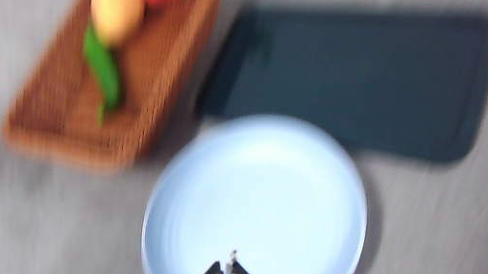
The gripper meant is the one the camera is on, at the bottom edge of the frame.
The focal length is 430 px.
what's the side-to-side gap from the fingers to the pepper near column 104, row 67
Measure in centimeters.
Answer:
left 13.6 centimeters
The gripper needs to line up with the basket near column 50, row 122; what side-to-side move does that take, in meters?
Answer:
left 0.196 meters
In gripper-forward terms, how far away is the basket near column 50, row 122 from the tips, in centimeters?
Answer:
36.8 centimeters
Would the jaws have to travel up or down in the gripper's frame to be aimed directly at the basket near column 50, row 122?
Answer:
down
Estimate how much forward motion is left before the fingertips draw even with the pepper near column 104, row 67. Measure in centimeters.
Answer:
39.0 centimeters
